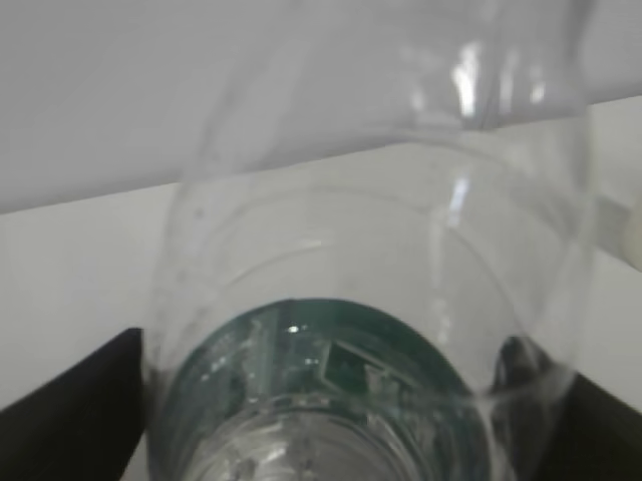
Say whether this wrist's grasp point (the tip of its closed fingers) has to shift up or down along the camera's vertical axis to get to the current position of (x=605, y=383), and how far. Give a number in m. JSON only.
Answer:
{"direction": "down", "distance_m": 0.033}

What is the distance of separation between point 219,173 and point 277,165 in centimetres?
4.3

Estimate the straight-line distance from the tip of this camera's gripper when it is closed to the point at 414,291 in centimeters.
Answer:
13.8

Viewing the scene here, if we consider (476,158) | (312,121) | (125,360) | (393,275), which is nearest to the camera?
(125,360)

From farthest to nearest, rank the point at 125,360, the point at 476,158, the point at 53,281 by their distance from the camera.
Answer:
the point at 476,158 > the point at 53,281 > the point at 125,360

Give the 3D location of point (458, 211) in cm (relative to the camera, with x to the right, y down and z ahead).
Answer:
(9.0, -0.8, 32.5)

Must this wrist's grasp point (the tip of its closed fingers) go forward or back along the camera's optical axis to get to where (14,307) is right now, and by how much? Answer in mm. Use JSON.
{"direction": "forward", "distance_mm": 76}

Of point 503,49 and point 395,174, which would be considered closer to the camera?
point 395,174

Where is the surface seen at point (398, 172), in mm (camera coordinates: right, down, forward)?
(56, -37, 356)

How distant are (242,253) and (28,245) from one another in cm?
9.7

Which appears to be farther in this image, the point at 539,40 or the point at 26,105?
the point at 539,40

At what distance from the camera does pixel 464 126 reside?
44.6 centimetres

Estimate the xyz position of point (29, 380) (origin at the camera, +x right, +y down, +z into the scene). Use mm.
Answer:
(-100, 54, 170)

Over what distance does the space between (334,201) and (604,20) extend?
1.273 ft

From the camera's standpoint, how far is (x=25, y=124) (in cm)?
23.4

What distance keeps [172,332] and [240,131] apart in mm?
155

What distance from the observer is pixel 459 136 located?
428 mm

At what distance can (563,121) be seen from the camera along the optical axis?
0.471 metres

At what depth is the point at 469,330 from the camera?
232mm

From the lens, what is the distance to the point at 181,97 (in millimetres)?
275

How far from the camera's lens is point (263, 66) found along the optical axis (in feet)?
0.982

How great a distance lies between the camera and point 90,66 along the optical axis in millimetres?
238

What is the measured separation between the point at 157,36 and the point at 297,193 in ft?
0.390

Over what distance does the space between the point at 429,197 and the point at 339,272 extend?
110 millimetres

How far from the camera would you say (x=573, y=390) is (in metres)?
0.091

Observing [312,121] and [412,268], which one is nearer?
[412,268]

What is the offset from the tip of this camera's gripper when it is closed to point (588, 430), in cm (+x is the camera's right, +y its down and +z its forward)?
(4.2, 0.3, -3.8)
